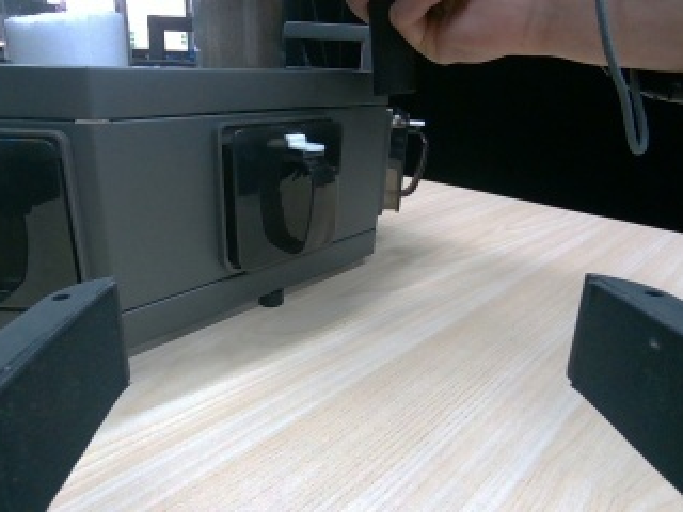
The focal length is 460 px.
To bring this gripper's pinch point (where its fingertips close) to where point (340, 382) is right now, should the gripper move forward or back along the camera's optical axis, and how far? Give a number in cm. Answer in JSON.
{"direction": "forward", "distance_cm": 11.2}

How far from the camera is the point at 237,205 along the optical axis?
236 mm

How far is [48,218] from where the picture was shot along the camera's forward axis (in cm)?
18.8

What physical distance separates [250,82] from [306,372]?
5.82 inches

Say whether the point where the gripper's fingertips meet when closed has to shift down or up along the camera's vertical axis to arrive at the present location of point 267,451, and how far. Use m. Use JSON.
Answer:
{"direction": "down", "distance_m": 0.070}

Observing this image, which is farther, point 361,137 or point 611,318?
point 361,137

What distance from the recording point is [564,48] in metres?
0.28

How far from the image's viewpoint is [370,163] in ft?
1.05

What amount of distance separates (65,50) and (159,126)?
0.188 feet

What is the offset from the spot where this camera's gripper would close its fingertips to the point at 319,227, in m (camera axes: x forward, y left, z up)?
(0.142, 0.014, 0.024)

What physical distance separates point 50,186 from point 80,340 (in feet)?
0.46

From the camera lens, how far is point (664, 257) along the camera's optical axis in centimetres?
42.7

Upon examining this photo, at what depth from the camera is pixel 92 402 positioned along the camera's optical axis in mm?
78

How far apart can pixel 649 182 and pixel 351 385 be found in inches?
38.97

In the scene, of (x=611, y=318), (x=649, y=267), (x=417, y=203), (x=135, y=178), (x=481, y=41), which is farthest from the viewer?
(x=417, y=203)

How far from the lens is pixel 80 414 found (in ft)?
0.24

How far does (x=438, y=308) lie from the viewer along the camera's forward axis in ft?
1.01

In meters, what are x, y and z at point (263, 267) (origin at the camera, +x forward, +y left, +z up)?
(0.277, 0.047, -0.007)

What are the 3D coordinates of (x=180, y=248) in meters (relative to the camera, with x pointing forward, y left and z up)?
(0.228, 0.081, 0.004)

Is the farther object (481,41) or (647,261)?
(647,261)

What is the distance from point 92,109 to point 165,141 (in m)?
0.03

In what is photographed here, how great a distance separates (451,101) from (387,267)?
37.20 inches

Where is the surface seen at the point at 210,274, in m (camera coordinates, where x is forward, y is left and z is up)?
(0.248, 0.071, -0.010)

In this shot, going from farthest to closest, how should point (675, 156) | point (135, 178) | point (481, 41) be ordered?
point (675, 156) > point (481, 41) > point (135, 178)

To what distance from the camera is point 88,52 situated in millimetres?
204

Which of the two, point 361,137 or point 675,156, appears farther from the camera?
point 675,156

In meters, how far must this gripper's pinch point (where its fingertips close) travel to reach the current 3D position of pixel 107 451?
0.13
